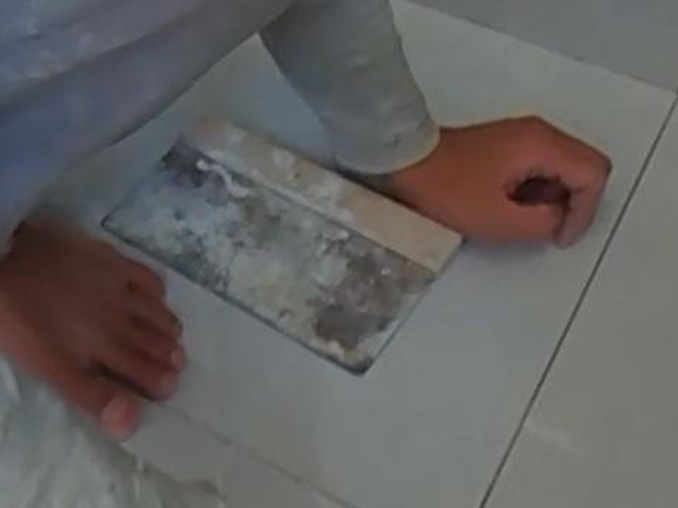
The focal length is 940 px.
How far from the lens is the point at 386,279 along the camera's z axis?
0.567 meters

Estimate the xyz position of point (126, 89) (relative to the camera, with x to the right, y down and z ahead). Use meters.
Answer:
(-0.082, -0.064, 0.357)

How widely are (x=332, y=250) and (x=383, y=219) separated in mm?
37

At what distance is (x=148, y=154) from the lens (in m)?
0.623

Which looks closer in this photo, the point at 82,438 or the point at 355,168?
the point at 82,438

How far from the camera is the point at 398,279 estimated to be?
0.569 metres

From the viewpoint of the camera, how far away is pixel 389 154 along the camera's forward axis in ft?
1.885

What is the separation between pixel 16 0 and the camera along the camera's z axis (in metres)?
0.300

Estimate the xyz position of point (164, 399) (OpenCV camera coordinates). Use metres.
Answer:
(-0.096, 0.080, 0.511)

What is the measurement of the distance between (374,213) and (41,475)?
30.7 centimetres

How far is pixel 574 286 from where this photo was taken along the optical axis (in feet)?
1.912

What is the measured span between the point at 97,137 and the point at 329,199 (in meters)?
0.246

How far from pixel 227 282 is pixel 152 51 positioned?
0.793 ft

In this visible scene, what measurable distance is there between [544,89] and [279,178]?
0.251 meters

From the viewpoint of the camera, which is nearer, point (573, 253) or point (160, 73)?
point (160, 73)

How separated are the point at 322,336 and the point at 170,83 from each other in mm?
233

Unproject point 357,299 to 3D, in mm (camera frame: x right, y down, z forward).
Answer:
(11, 27, 561)

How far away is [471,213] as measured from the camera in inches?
22.64

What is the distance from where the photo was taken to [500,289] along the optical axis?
592 mm

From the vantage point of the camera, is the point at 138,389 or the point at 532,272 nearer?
the point at 138,389

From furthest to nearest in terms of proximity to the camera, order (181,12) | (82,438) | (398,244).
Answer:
(398,244)
(82,438)
(181,12)

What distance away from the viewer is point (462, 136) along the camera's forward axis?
587 millimetres

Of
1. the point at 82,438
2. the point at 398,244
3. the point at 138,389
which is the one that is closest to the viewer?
the point at 82,438
